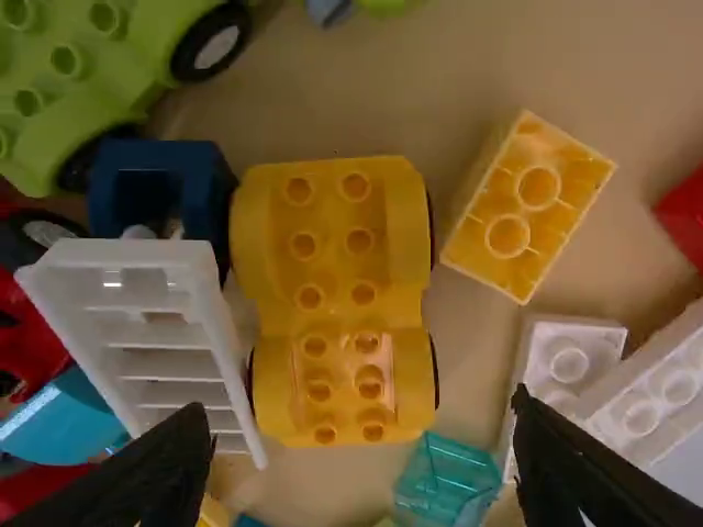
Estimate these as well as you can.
Determine whether the yellow brick is wider than 0.059 metres.

no

Camera distance of the yellow brick (meters)? No need to be exact.

0.12 metres

longest dimension the yellow brick
[meters] No need to be exact.

0.05 metres

